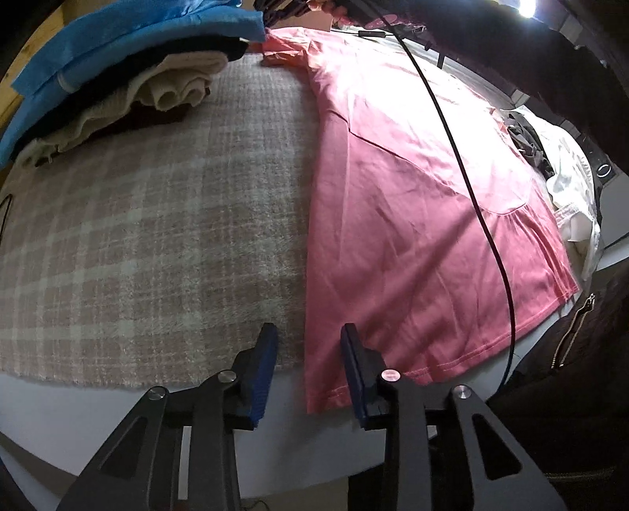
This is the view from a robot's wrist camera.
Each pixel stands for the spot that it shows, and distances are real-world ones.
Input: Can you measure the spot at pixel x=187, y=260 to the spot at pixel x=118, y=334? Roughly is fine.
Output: 7 centimetres
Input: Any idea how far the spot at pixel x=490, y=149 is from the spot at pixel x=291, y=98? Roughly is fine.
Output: 32 centimetres
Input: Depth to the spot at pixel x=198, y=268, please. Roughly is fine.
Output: 14 centimetres
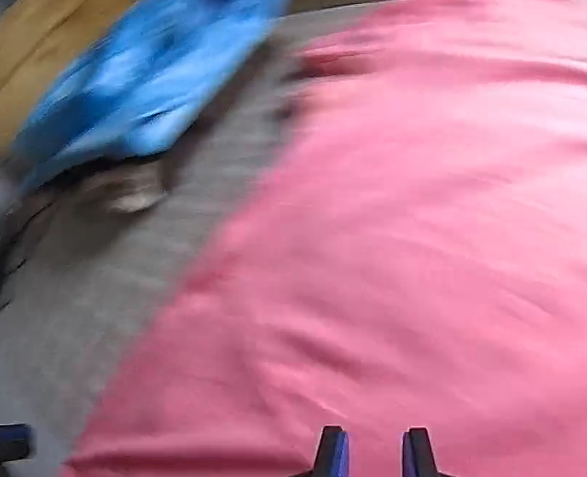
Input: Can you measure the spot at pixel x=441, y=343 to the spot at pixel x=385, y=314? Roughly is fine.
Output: 3 centimetres
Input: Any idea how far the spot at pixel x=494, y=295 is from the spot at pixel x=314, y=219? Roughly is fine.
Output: 12 centimetres
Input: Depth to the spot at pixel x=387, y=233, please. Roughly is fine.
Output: 24 centimetres
